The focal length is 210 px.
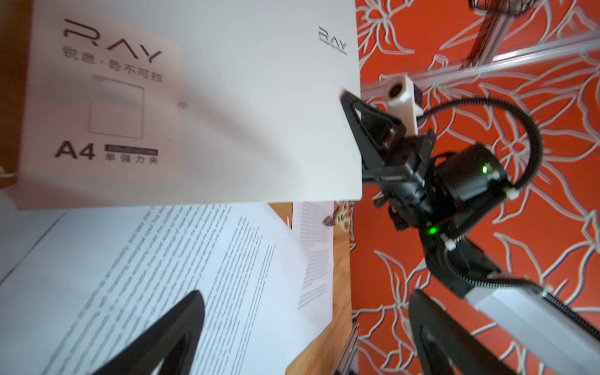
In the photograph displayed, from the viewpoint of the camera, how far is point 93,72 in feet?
0.334

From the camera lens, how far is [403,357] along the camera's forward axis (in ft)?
2.021

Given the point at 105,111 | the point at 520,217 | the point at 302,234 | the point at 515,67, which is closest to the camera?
the point at 105,111

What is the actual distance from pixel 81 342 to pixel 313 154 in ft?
0.615

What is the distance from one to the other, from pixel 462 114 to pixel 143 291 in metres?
0.810

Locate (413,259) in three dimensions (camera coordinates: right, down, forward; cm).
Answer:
(33.2, 22.1, 63.7)

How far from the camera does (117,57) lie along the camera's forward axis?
10.7 cm

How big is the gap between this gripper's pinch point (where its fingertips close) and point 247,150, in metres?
0.104

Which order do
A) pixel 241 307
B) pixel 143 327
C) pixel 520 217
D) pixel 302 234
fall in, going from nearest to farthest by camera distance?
pixel 143 327 → pixel 241 307 → pixel 302 234 → pixel 520 217

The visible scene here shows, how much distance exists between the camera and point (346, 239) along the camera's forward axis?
2.021 ft

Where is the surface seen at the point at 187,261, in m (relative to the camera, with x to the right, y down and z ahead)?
(-0.094, 0.061, 0.170)

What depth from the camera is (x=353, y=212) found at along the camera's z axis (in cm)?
73.4

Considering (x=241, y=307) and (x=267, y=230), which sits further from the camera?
(x=267, y=230)

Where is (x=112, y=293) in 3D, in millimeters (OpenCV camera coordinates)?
(-115, 63, 126)

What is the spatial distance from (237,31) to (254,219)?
0.174 metres

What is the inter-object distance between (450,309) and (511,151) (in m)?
0.441

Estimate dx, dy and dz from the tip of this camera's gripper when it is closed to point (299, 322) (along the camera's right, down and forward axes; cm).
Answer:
(-0.6, 16.0, 24.0)

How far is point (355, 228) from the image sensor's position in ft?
2.375

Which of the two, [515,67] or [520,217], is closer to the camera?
[520,217]

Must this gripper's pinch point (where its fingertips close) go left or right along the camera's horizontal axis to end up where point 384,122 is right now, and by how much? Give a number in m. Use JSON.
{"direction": "right", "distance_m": 0.097}

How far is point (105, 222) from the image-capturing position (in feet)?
0.409

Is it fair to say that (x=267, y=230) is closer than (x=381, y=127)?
No

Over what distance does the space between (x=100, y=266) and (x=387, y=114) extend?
27.7 cm

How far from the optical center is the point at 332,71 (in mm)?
224

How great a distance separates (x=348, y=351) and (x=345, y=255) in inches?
9.20

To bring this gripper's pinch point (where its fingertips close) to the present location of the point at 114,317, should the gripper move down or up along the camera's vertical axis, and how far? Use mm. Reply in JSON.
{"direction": "down", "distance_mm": 26}

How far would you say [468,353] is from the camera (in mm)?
65
